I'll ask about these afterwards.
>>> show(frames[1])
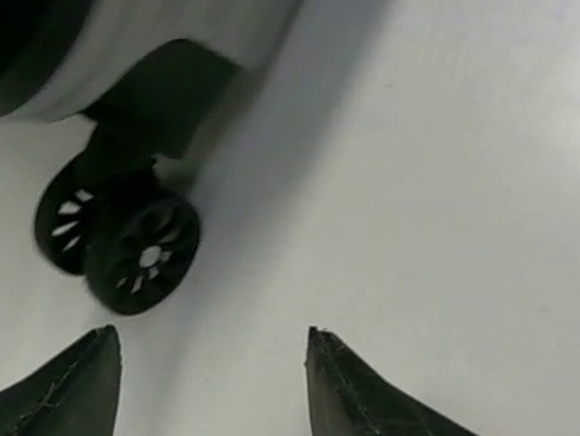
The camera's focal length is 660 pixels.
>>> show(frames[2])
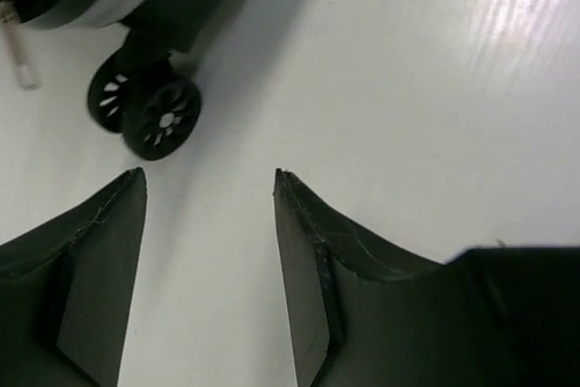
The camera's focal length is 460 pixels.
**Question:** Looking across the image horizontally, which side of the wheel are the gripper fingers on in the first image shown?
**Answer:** Right

